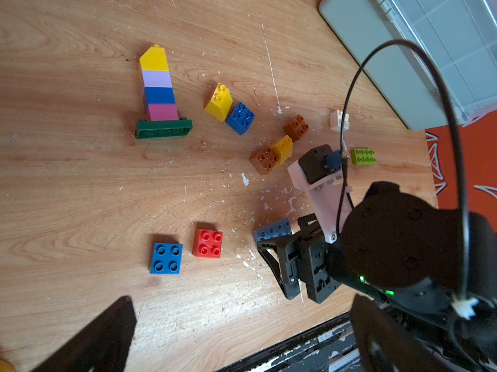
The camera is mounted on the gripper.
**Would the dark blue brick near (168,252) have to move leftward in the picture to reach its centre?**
No.

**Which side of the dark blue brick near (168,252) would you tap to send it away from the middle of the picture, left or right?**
Right.

